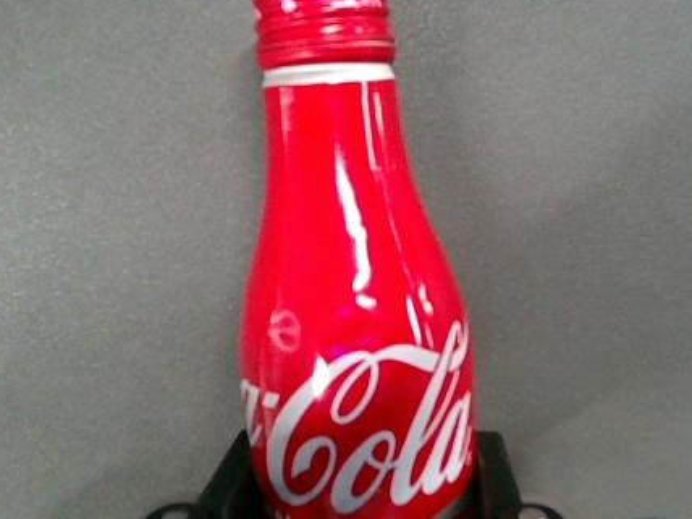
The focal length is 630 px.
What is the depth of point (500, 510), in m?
0.111
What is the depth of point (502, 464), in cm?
12.9
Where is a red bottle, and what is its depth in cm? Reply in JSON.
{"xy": [356, 364], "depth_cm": 10.3}
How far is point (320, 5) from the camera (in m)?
0.105
